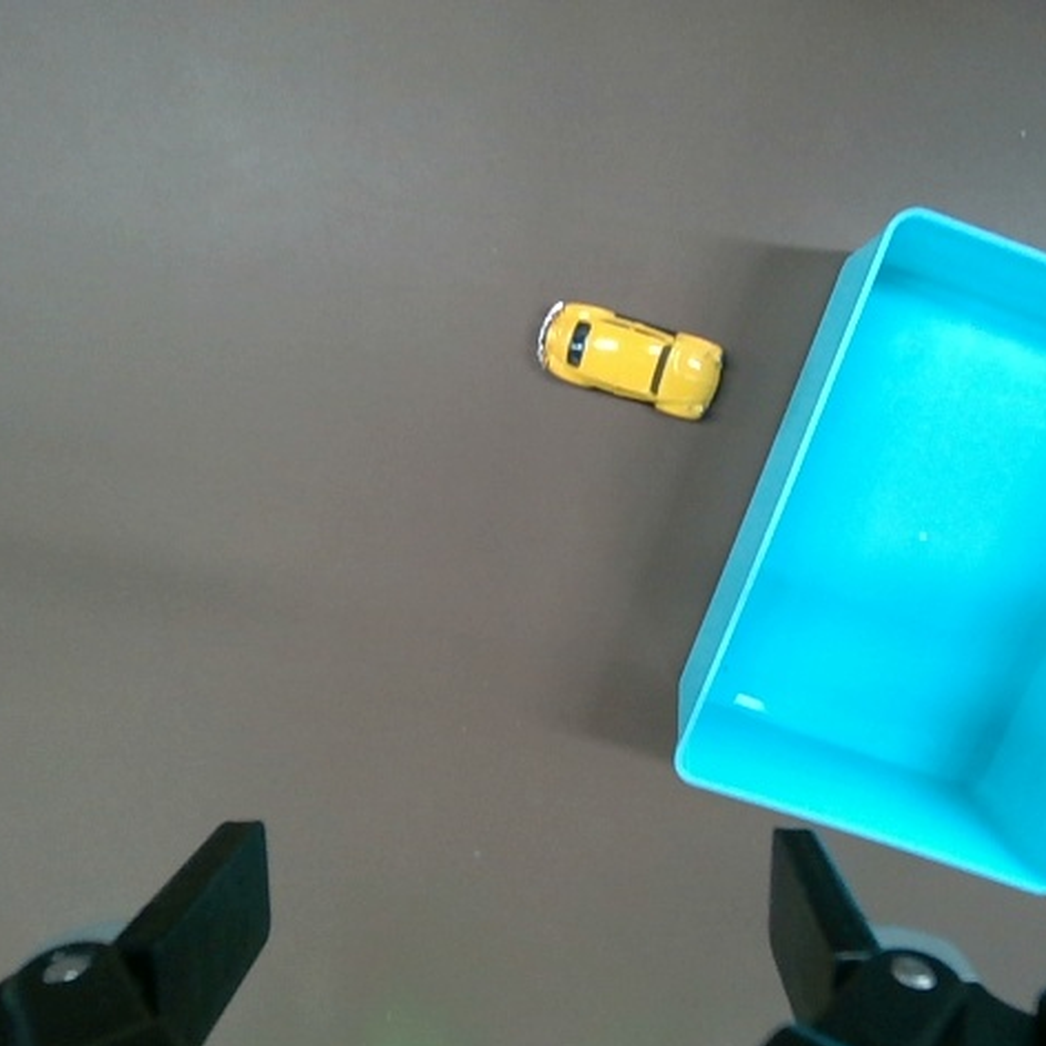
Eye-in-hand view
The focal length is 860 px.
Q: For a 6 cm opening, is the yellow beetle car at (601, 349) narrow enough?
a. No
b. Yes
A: b
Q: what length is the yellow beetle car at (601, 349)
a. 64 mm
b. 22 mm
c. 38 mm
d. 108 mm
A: d
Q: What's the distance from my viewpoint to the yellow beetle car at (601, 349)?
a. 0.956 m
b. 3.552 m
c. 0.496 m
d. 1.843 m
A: c
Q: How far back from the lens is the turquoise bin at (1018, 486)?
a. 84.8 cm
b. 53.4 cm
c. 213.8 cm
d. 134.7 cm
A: b
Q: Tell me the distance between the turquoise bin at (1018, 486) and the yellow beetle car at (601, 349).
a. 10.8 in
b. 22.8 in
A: a
